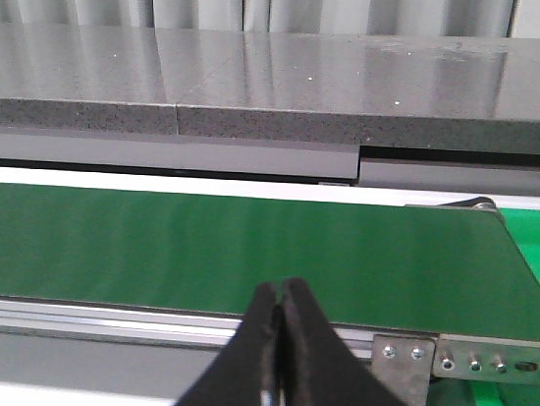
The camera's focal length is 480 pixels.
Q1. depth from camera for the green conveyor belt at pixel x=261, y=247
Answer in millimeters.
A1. 349mm

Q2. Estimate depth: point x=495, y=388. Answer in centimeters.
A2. 28.5cm

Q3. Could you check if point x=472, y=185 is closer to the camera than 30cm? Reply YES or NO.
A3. NO

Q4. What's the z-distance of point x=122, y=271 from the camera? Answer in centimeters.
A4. 32.5cm

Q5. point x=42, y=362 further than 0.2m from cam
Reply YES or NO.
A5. YES

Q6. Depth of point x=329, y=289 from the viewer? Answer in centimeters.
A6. 30.7cm

